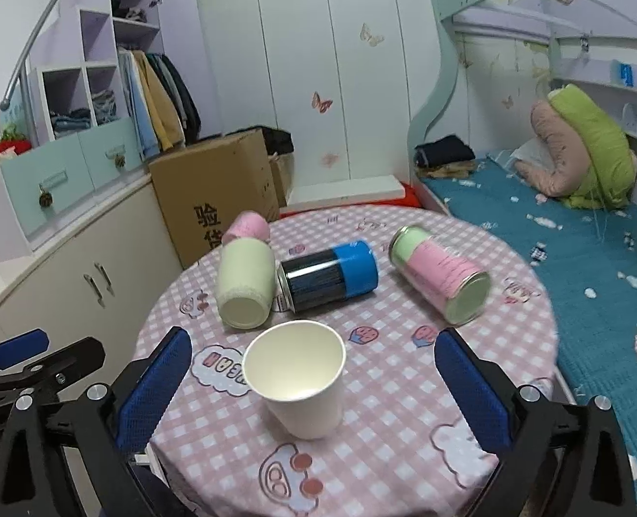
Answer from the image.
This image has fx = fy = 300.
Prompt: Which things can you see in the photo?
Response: A table with a cup and containers, two grippers, a cardboard box, hanging clothes, cabinets, and a bed with pillows.

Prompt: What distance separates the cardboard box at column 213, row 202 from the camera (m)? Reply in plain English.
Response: It's 1.142m away.

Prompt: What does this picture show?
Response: Two robot grippers with blue pads reach towards a round table with a pink checked cloth, holding a paper cup and several containers, in a bedroom.

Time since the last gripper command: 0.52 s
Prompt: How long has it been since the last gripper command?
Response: 0.52 s

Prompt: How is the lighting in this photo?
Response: The scene is bright and evenly lit.

